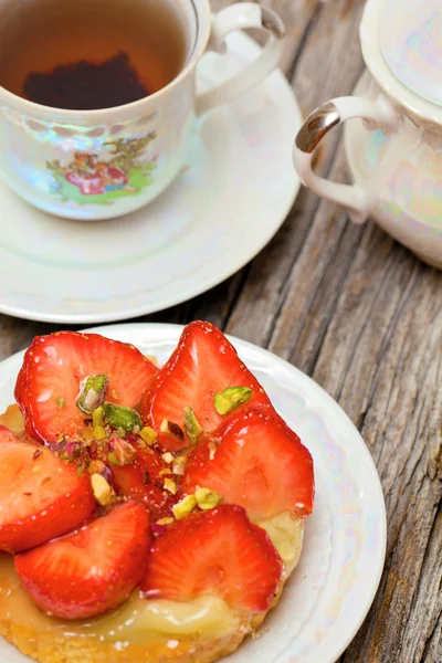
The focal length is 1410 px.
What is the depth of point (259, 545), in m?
0.348
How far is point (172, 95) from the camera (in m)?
0.429
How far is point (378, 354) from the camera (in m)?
0.458
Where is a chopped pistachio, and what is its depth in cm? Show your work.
Location: (92, 392)
Edges: (82, 411), (102, 375)
Span in pixels = √((102 − 82)² + (411 − 375)²) = 41 px
True span ≈ 1.1 cm
Depth = focal length × true span / span in pixels = 1410 × 1.1 / 41 = 37.8 cm
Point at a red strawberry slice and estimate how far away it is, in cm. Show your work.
Location: (66, 377)
Edges: (17, 401), (143, 356)
Span in pixels = √((143 − 17)² + (401 − 356)²) = 134 px
True span ≈ 3.6 cm
Depth = focal length × true span / span in pixels = 1410 × 3.6 / 134 = 37.9 cm
